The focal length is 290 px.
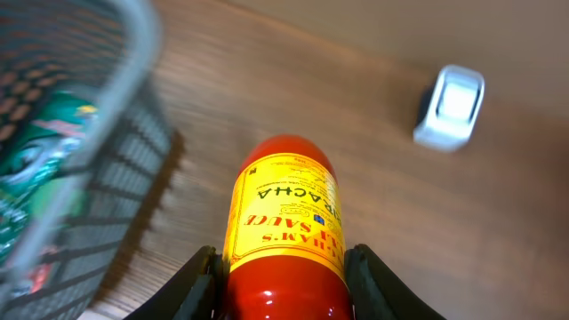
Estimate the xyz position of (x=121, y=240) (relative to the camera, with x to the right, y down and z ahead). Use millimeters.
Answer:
(-260, 127, 455)

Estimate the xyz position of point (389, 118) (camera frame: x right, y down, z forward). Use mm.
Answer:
(217, -87, 595)

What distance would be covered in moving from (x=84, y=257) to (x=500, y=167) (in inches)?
29.29

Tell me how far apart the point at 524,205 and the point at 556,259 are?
0.365ft

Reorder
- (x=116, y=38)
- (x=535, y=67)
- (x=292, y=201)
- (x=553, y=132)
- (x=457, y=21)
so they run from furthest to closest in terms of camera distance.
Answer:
(x=553, y=132), (x=535, y=67), (x=457, y=21), (x=116, y=38), (x=292, y=201)

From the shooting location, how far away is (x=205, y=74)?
0.571 metres

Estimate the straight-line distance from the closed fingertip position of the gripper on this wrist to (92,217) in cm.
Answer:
31.3

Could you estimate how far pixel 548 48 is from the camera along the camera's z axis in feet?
1.554

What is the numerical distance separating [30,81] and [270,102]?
15.25 inches

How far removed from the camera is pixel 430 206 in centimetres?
55.4

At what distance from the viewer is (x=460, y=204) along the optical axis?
22.18 inches

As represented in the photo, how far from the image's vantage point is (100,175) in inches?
11.45

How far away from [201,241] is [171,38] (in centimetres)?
40.6

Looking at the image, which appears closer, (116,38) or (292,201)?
(292,201)

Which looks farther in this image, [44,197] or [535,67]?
[535,67]

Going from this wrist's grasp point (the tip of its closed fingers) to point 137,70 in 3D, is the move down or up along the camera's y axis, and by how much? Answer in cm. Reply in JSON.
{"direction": "up", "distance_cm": 11.3}

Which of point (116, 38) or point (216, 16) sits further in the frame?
point (216, 16)

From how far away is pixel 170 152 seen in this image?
520mm

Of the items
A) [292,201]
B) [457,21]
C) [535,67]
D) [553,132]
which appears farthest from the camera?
[553,132]

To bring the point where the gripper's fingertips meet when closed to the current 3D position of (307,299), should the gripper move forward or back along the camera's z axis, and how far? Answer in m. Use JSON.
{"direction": "back", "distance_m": 0.022}

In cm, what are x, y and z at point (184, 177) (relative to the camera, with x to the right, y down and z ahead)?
(-17.9, 3.0, 51.2)

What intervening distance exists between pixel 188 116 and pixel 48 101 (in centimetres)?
22.0

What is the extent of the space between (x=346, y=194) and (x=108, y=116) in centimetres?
41.2

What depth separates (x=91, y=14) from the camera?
31.6 cm

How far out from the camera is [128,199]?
1.344 ft

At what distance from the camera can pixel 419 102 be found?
24.16 inches

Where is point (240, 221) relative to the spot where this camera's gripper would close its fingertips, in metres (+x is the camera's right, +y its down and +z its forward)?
(-0.014, -0.013, 0.004)
